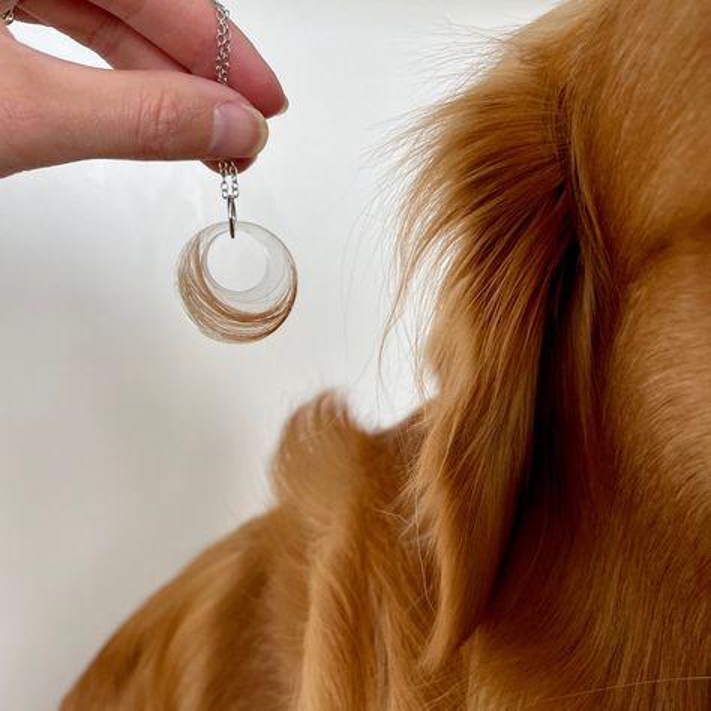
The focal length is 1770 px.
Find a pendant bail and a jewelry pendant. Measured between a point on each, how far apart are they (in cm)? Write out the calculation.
Pendant bail: pixel (231, 215), depth ≈ 37.3 cm
Jewelry pendant: pixel (230, 302), depth ≈ 37.3 cm
Gap across the image ≈ 1.8 cm
Depth gap = 37.3 − 37.3 = 0.0 cm
Total distance = √(gap across the image² + depth gap²) = √(1.8² + 0.0²) = 1.8 cm
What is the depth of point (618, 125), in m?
0.36
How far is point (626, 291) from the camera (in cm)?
35.7
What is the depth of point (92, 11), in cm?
39.4
